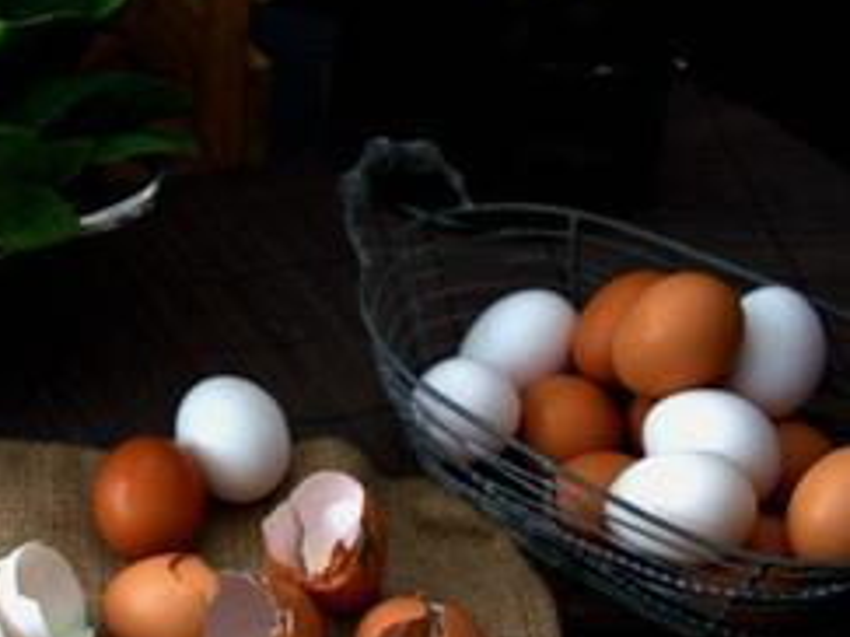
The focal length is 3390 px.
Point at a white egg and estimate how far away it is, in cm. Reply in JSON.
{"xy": [683, 505], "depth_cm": 122.6}
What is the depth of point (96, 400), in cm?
140.2
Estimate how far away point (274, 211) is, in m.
1.511
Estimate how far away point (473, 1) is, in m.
1.425
